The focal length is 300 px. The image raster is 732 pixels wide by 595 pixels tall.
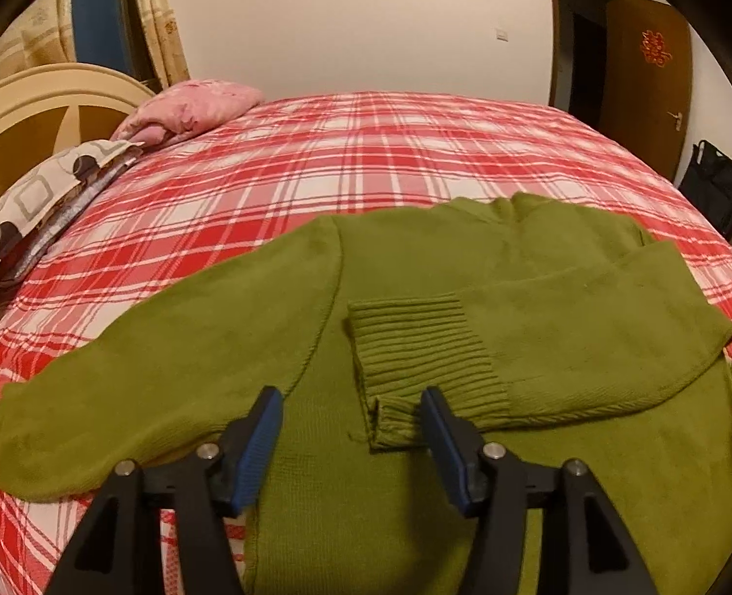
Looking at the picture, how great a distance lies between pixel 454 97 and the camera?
869 mm

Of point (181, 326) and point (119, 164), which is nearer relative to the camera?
point (181, 326)

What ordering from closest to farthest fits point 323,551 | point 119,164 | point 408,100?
point 323,551 < point 119,164 < point 408,100

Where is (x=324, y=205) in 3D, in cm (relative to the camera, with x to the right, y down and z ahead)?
(-3.8, -8.6, 26.8)

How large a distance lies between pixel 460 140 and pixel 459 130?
77 millimetres

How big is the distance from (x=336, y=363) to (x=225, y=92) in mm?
1120

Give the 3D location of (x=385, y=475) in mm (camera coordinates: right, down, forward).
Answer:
(8, 70, 102)

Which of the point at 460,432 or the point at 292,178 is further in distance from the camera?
the point at 292,178

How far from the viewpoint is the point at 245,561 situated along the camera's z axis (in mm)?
74

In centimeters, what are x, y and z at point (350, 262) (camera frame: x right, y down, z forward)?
(-1.0, -2.3, 19.3)

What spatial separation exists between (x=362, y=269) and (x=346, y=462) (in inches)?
4.61

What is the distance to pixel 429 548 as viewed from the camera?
0.080 meters

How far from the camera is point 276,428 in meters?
0.102

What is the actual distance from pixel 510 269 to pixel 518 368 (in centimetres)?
8.3

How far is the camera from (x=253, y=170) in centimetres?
34.7

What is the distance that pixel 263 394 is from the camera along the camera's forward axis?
104 mm

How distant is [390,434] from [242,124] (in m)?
0.800

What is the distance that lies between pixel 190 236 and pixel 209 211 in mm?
45

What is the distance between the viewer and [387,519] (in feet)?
0.295

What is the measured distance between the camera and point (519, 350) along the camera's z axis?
0.141m

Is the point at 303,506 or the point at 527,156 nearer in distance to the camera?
the point at 303,506

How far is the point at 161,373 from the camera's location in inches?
5.37

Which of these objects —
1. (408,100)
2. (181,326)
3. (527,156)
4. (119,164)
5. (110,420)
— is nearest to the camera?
(110,420)
